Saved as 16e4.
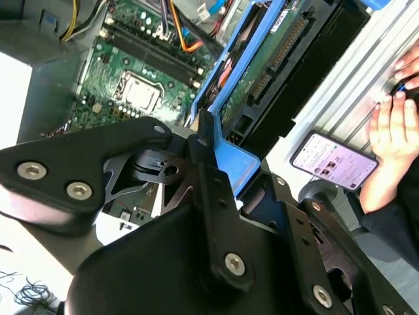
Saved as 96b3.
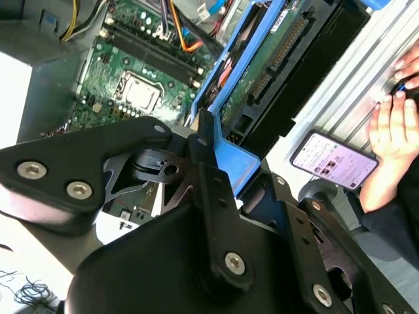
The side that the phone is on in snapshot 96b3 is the right.
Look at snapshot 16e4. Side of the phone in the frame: right.
